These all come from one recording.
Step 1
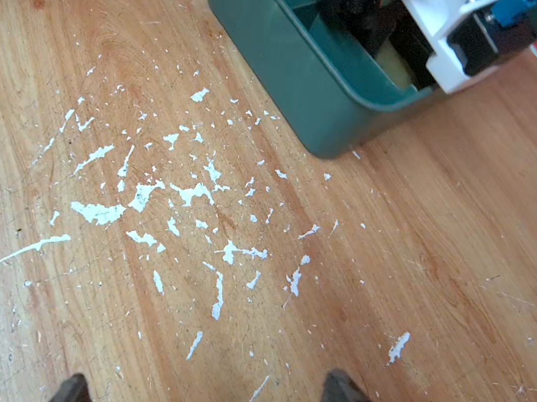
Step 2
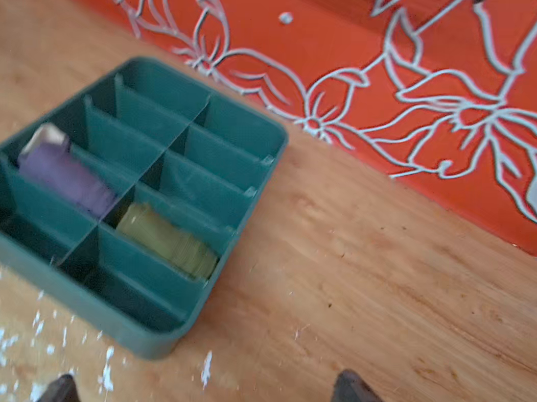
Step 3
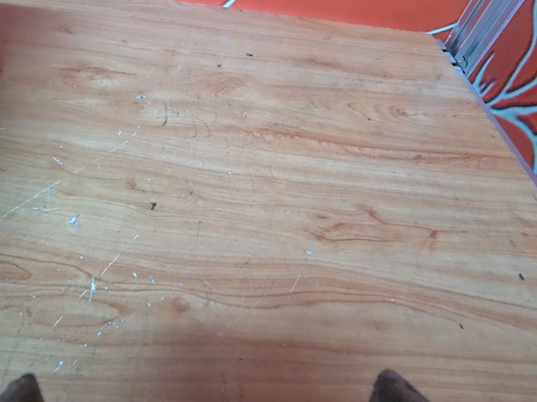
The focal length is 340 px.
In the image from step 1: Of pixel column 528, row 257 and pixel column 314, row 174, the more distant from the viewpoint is pixel column 528, row 257.
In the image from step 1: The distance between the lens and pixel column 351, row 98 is 26.6 cm.
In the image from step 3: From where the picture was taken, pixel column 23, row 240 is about 17.2 cm away.
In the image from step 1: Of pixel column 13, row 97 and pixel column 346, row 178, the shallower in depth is pixel column 13, row 97.
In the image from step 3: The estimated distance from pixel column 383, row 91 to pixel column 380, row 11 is 15.7 cm.
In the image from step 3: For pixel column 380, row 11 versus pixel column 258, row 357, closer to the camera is pixel column 258, row 357.
